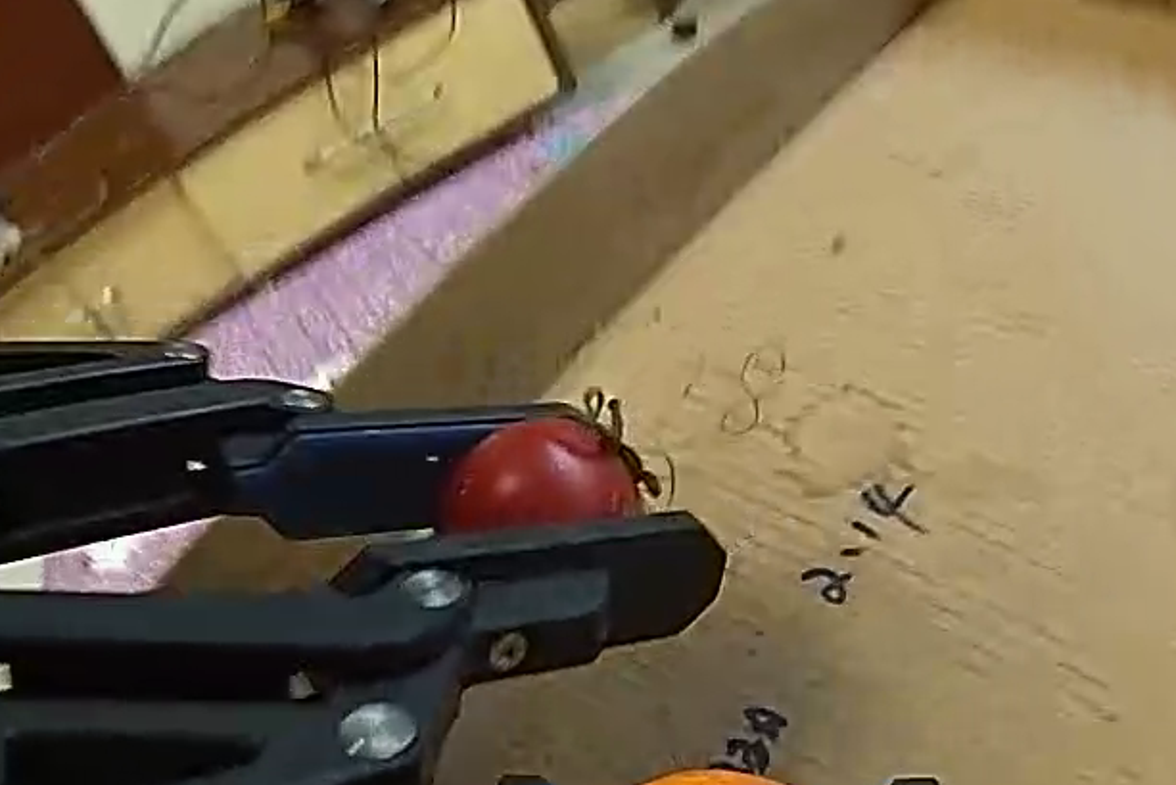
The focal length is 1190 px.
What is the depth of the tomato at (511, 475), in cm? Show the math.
Real size ~ 2.7 cm
Edge pixels: (445, 483), (628, 462)
Size in the image = sqrt((628 - 445)**2 + (483 - 462)**2) = 184 px
Distance = focal length * real size / size in the image = 1190 * 2.7 / 184 = 17.5 cm
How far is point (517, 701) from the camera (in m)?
0.213
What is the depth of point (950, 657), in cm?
19.7
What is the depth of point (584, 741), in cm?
20.5
